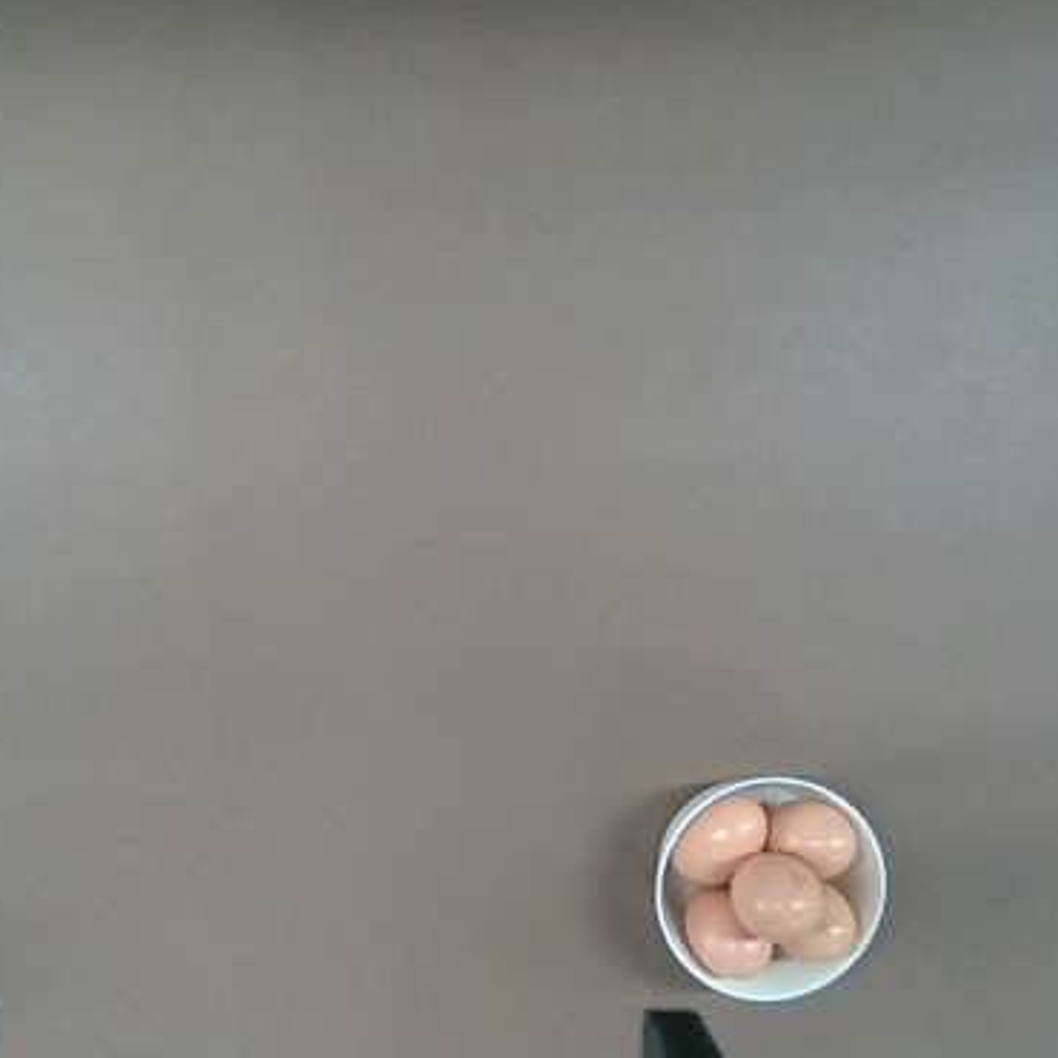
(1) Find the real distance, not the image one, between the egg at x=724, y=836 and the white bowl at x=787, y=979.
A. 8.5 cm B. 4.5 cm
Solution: A.
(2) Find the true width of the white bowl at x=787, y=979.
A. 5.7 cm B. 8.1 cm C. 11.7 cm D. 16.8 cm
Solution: C.
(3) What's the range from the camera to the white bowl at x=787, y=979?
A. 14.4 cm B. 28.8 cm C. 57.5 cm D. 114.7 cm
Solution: C.
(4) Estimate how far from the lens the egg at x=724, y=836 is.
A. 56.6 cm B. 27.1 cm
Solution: A.
